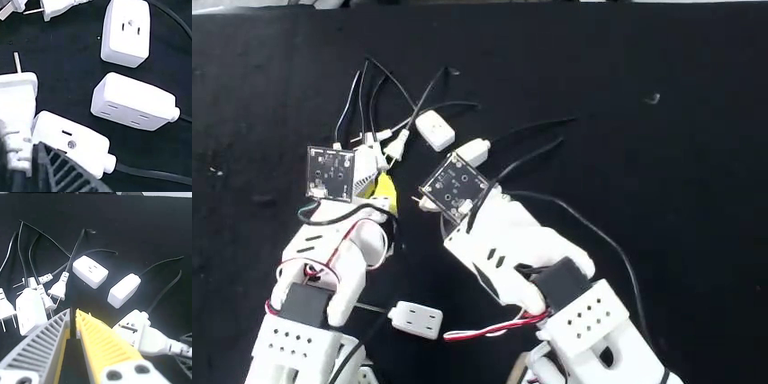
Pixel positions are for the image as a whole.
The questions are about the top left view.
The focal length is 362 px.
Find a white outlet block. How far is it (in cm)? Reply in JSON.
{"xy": [134, 102], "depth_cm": 22.4}
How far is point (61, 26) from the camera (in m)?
0.26
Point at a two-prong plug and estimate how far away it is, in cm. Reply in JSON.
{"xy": [5, 97], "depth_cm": 13.0}
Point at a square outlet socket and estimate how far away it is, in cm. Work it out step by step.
Pixel: (125, 31)
Endpoints: (103, 28), (150, 32)
Apparent span = sqrt((150 - 103)**2 + (32 - 28)**2) = 47 px
Actual span ~ 3.2 cm
Depth = focal length * actual span / apparent span = 362 * 3.2 / 47 = 24.6 cm
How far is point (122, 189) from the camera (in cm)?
23.3
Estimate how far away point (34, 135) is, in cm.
21.1
